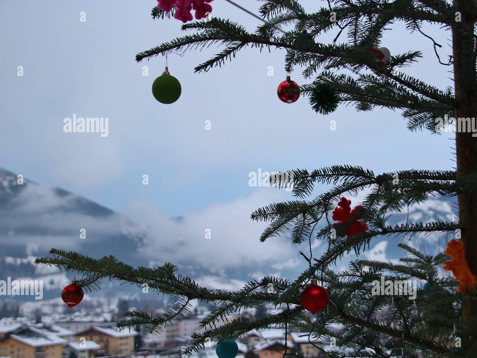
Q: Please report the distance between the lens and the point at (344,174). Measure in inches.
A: 55.0 inches
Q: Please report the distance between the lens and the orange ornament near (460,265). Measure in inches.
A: 51.7 inches
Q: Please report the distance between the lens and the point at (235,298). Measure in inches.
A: 55.6 inches
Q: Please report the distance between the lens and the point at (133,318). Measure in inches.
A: 60.2 inches
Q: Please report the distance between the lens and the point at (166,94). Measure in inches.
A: 67.3 inches
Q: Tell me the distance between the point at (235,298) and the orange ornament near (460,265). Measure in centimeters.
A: 47.0 centimeters
